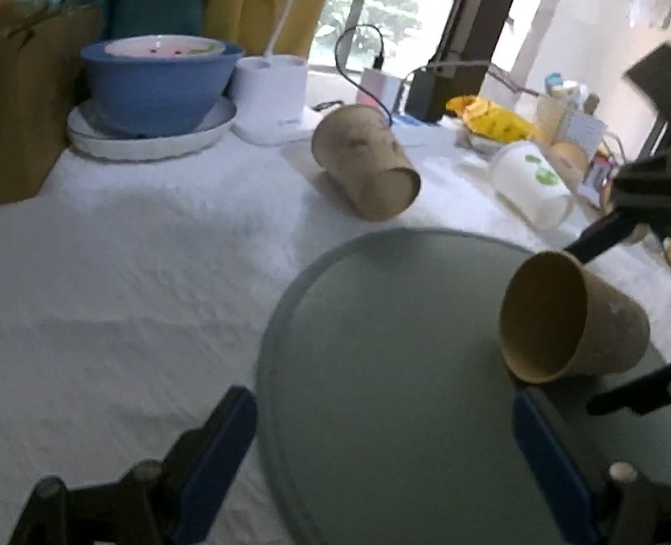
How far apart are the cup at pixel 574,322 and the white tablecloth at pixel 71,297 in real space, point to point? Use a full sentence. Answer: The cup at pixel 574,322 and the white tablecloth at pixel 71,297 sit about 29.5 centimetres from each other.
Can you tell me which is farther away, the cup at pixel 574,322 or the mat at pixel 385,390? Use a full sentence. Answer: Seen from the camera, of the cup at pixel 574,322 and the mat at pixel 385,390 the further one is the cup.
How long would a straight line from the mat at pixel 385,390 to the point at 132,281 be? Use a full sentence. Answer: The distance of the mat at pixel 385,390 from the point at 132,281 is about 14.8 centimetres.
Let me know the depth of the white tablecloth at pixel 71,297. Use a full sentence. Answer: The white tablecloth at pixel 71,297 has a depth from the camera of 17.5 centimetres.
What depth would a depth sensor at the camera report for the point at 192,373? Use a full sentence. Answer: From where the picture was taken, the point at 192,373 is about 16.2 centimetres away.
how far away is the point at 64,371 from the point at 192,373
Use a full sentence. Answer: A straight line from the point at 192,373 to the point at 64,371 would be 6.6 centimetres long.
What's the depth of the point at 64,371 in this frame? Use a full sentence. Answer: Along the camera's viewing axis, the point at 64,371 is 14.3 centimetres out.
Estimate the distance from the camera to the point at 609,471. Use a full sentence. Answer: Seen from the camera, the point at 609,471 lies at a depth of 5.9 centimetres.
